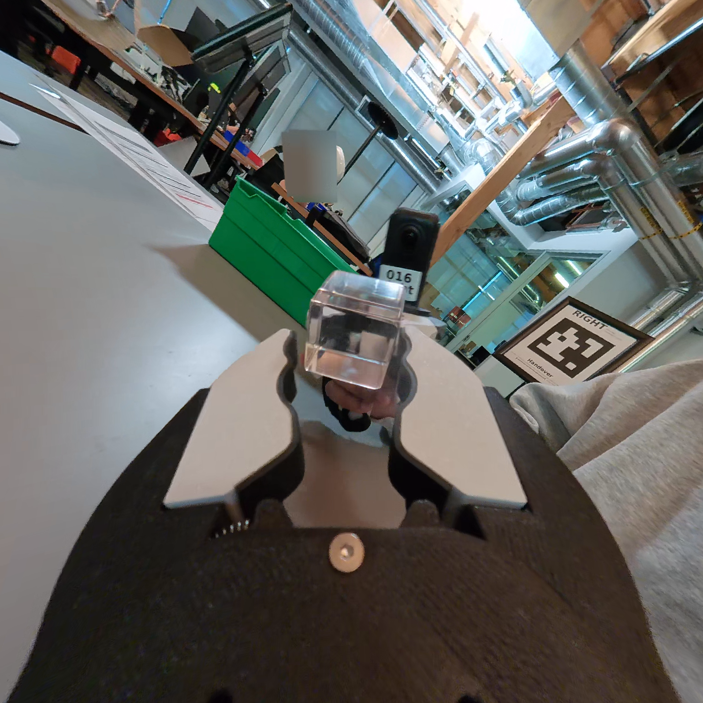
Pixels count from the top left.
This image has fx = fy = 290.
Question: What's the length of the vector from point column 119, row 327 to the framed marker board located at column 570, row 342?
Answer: 1.05 m

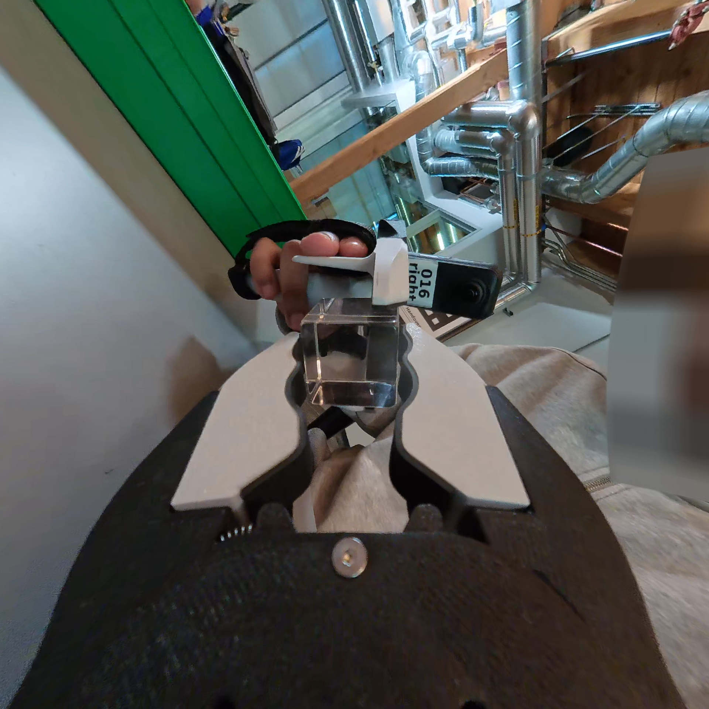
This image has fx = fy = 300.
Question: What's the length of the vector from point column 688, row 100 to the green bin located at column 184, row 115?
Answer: 2.41 m

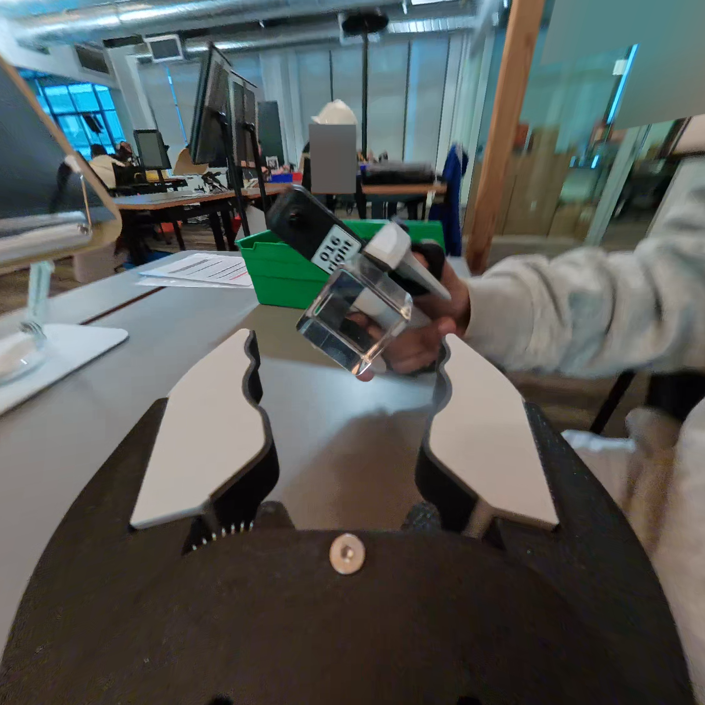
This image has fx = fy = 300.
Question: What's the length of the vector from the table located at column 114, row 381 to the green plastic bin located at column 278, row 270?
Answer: 0.24 m

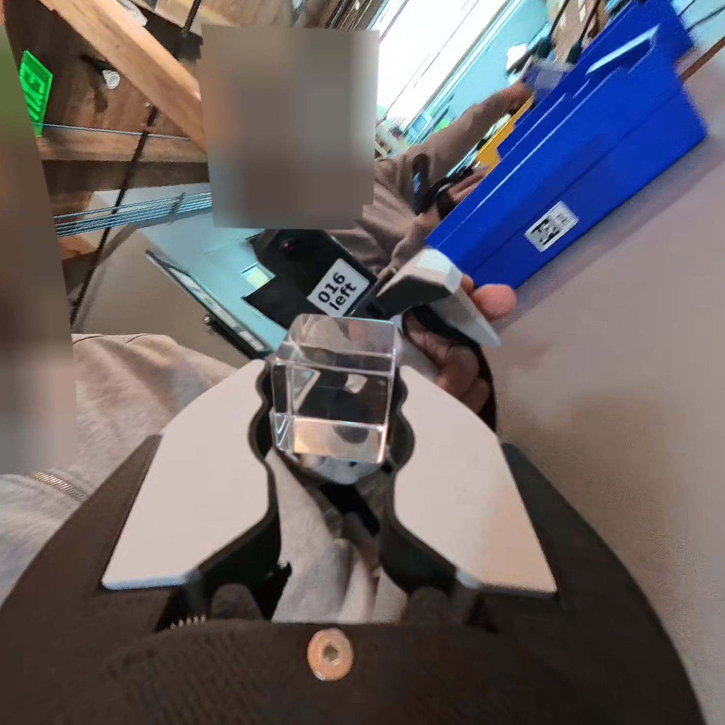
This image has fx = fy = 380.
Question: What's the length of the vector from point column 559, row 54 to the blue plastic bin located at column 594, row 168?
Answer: 1.00 m

